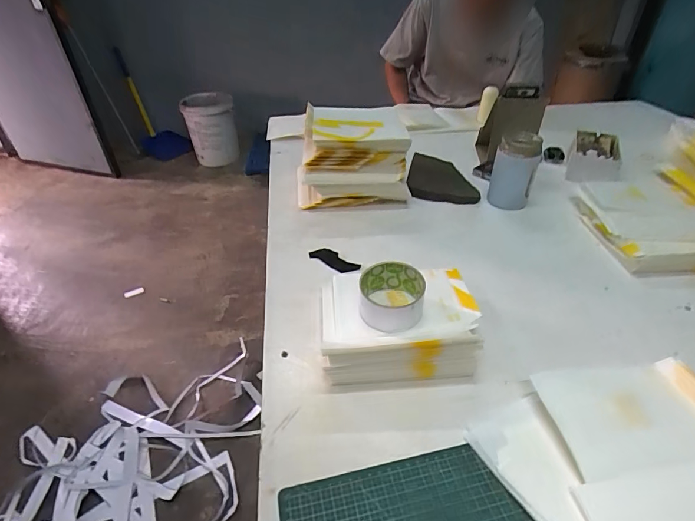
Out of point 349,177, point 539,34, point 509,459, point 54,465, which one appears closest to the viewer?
point 509,459

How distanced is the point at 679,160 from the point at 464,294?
2.387 feet

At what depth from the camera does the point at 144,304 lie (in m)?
1.684

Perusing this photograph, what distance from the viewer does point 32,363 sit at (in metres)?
1.480

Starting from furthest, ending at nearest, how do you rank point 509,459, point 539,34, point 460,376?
point 539,34, point 460,376, point 509,459

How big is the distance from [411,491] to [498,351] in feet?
0.695

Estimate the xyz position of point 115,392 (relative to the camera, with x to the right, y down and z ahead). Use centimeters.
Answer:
(-74.0, 42.0, 126.6)

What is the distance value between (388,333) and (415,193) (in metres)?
0.436

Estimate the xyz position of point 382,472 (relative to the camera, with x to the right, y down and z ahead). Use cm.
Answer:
(3.5, 20.8, 39.1)

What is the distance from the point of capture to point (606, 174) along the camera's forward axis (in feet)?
2.785

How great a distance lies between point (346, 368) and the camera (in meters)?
0.446

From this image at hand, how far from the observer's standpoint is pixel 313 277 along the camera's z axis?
0.630m

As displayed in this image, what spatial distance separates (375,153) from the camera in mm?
735

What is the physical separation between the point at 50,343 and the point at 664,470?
6.067 feet

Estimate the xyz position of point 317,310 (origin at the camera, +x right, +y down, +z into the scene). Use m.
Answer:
(-0.042, 0.070, 0.555)

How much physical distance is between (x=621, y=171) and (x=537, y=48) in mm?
627

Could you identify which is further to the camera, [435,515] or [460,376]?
[460,376]

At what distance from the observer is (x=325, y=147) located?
0.725m

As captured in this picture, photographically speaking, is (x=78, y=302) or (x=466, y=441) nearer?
(x=466, y=441)

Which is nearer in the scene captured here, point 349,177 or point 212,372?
point 349,177

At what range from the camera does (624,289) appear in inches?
23.92

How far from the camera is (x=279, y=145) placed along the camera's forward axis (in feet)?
3.632

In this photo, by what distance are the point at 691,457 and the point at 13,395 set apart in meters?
1.688
